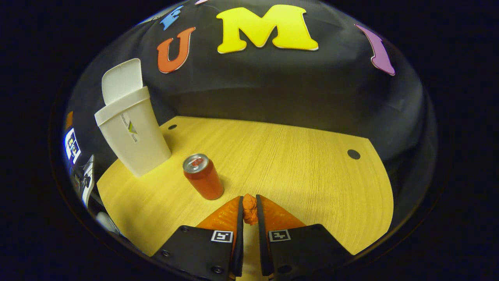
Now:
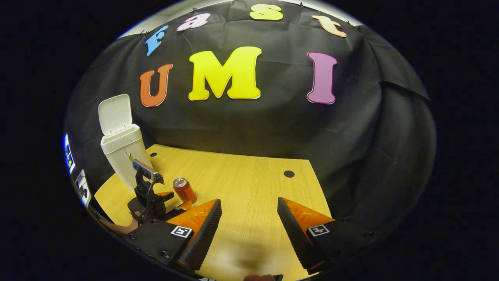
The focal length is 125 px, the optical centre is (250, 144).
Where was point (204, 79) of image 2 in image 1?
[238, 29]
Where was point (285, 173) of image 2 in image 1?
[349, 153]
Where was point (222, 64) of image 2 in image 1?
[260, 16]
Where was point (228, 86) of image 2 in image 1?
[273, 35]
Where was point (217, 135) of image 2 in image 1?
[258, 96]
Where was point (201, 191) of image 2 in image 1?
[233, 177]
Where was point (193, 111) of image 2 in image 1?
[223, 66]
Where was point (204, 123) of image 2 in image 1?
[239, 80]
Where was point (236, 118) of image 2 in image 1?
[286, 72]
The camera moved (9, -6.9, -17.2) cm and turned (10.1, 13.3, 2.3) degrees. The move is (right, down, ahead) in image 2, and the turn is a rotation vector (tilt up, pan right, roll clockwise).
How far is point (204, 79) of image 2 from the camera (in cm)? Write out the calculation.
In image 1: (238, 29)
Lens distortion: too large to triangulate
Depth by eye ≈ 48.8 cm
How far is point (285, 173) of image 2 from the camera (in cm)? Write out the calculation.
In image 1: (349, 153)
Lens distortion: too large to triangulate
Depth by eye ≈ 58.4 cm
